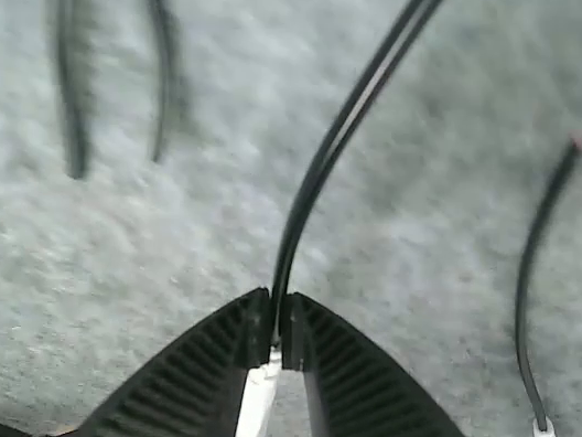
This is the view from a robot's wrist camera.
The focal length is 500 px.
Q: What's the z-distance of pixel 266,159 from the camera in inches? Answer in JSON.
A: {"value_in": 6}
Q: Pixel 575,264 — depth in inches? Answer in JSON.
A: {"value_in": 6}
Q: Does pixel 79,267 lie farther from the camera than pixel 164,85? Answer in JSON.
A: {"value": true}
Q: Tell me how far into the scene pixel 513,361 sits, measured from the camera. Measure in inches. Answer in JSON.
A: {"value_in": 7}
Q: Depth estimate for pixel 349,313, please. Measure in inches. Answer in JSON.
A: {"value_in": 7}
